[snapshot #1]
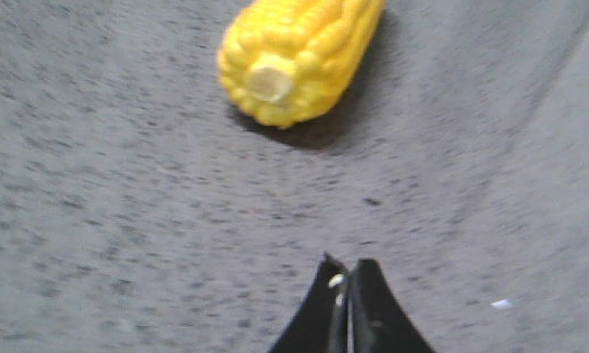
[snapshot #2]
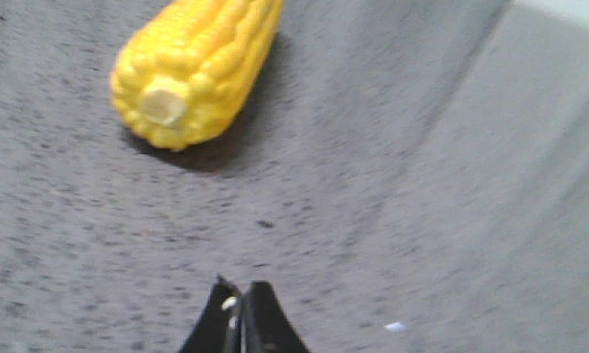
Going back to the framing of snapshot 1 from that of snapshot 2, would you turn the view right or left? Left
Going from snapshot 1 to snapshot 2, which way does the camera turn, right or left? Right
